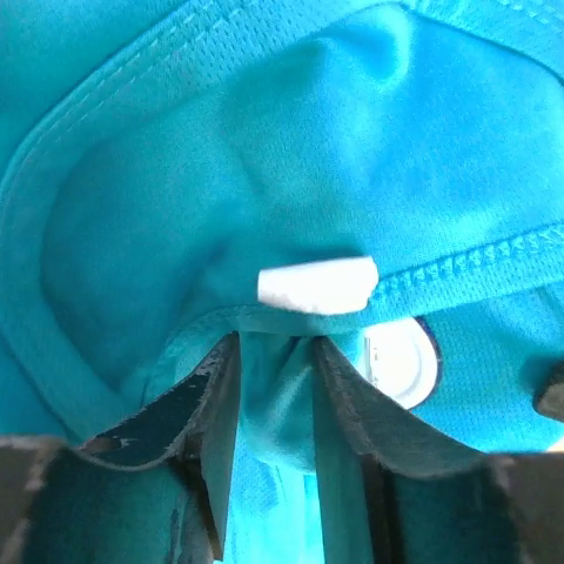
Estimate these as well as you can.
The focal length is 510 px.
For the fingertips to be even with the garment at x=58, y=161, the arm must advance 16 millimetres.
